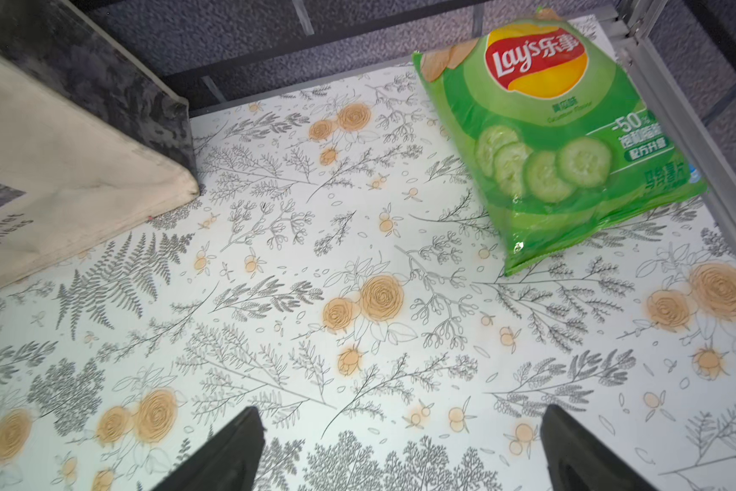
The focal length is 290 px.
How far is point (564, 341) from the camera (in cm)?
22.0
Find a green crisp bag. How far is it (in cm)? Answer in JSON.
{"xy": [555, 146], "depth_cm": 21.0}
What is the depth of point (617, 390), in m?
0.20
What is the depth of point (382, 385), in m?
0.23
